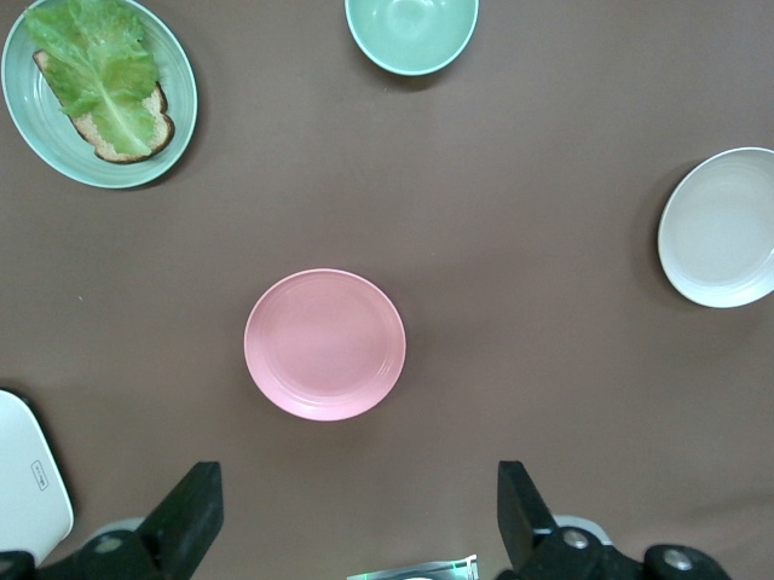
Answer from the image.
1. Sideways distance, fingertips to the pink plate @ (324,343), in millimeters? Just the number. Use signs: + is right.
-75
2. Along the approach direction, how far must the gripper still advance to reach the pink plate, in millimeters? Just the number.
435
